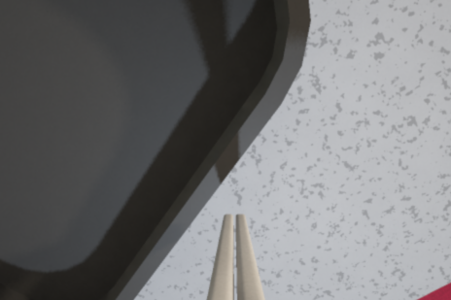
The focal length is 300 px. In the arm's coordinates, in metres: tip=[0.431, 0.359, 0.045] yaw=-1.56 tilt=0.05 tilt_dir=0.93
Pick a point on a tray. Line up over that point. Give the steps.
Tray: at (86, 111)
Going straight down, the gripper lands at: (237, 164)
Error right in the picture ≈ -0.086 m
Error up in the picture ≈ 0.034 m
Picture right, in the arm's axes = (cos(yaw), sin(yaw)) = (cos(-1.56), sin(-1.56)) = (0.011, -1.000)
Picture up, in the arm's axes = (-sin(yaw), cos(yaw)) = (1.000, 0.011)
Move = error right × picture right + error up × picture up = -0.086 × (0.011, -1.000) + 0.034 × (1.000, 0.011) = (0.033, 0.086) m
New position = tip + move = (0.431, 0.359) + (0.033, 0.086) = (0.464, 0.445) m
Distance to move = √(0.033² + 0.086²) = 0.092 m
Lined up to begin with (within 0.02 m)? 0.092 ≥ 0.02, so no
